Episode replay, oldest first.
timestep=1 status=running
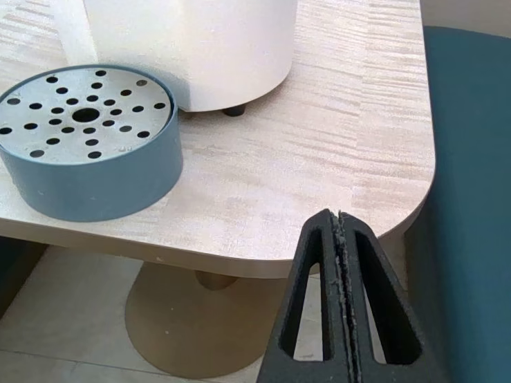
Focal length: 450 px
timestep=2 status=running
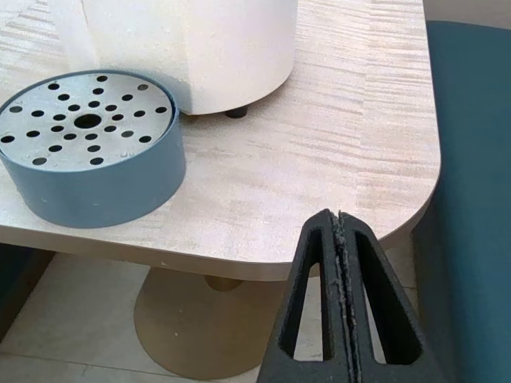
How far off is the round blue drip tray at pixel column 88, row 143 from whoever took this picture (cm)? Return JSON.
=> {"value_cm": 27.8}
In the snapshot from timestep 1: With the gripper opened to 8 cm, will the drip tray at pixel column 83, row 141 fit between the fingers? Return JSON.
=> {"value": false}
